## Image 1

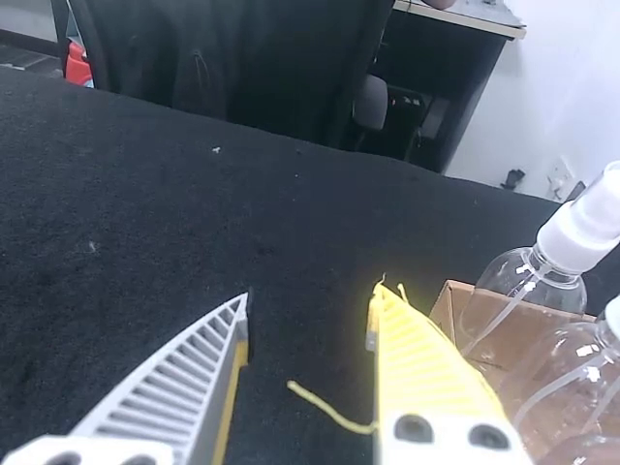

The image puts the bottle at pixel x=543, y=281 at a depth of 17.2cm.
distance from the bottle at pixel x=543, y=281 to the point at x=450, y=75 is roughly 162.4cm
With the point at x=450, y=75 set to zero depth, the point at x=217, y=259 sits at -125.4cm.
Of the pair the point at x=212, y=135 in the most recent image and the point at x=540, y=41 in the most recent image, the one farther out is the point at x=540, y=41 in the most recent image.
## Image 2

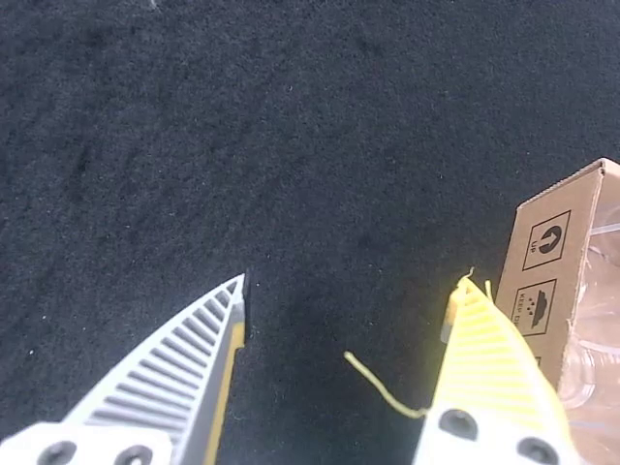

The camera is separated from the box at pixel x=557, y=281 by 17.2cm.
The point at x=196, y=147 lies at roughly 20.0cm from the camera.
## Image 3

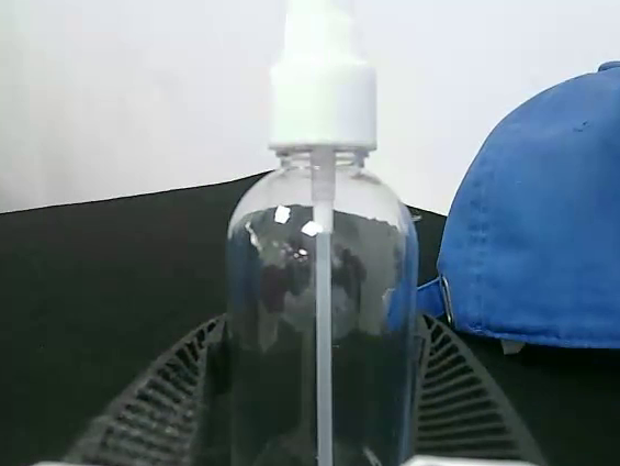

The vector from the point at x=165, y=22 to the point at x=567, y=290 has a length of 64.0cm.
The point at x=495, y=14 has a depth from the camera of 39.3cm.
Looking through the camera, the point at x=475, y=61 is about 41.3cm away.
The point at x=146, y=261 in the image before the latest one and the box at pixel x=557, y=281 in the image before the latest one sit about 16.3cm from each other.
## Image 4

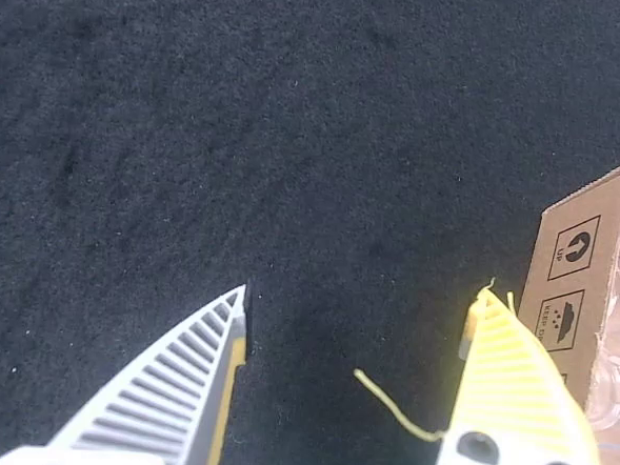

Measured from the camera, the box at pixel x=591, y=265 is 17.7cm away.
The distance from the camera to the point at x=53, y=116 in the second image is 19.3cm.
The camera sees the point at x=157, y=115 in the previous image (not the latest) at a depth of 73.8cm.
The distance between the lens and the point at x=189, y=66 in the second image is 21.3cm.
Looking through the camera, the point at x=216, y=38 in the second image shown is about 22.2cm away.
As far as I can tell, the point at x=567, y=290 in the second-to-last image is 19.3cm from the camera.
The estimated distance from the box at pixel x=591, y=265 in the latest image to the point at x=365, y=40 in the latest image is 14.3cm.
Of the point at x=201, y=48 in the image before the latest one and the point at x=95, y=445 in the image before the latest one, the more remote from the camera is the point at x=201, y=48 in the image before the latest one.
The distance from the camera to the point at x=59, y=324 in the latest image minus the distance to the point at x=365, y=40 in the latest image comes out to -6.8cm.
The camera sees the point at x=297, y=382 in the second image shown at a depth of 17.5cm.
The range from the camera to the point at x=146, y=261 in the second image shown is 18.0cm.
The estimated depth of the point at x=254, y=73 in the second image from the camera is 21.9cm.
